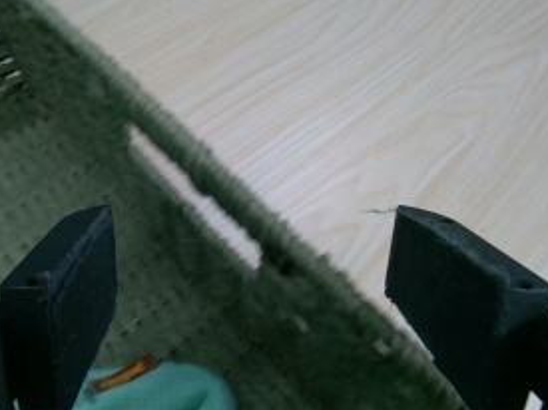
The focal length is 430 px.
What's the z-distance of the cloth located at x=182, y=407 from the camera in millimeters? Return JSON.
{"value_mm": 174}
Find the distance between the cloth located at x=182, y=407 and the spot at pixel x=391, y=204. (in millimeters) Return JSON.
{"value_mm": 173}
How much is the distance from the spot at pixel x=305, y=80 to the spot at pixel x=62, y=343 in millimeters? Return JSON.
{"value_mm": 292}
